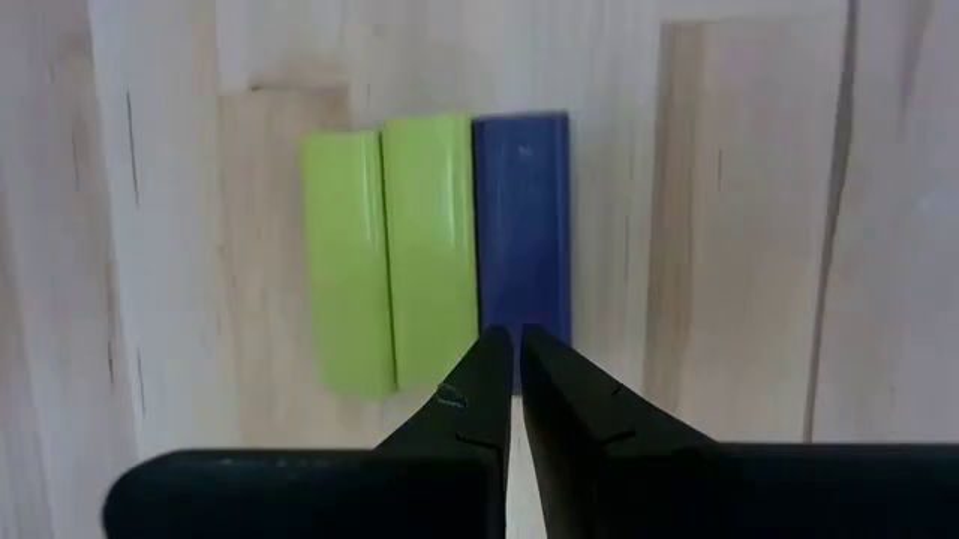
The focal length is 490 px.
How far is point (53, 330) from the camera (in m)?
0.18
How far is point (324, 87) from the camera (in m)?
0.15
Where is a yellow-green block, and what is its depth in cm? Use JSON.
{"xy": [427, 151], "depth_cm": 13.0}
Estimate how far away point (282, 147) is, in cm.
15.2
